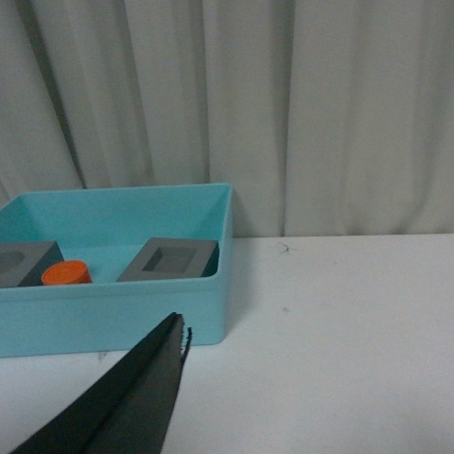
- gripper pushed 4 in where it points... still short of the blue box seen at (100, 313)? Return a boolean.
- true
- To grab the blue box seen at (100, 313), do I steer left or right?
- left
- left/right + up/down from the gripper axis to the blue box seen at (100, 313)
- left: 7.7 in; down: 7.9 in
